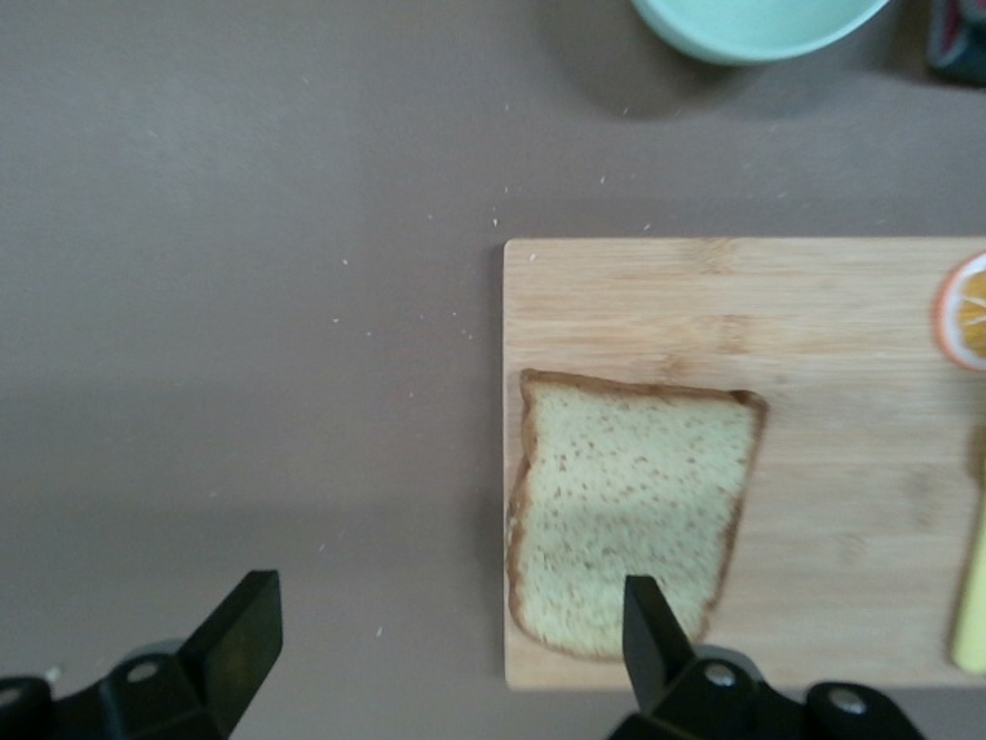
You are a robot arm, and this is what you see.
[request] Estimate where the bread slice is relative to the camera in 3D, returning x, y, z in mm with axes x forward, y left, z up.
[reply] 292, -68, -48
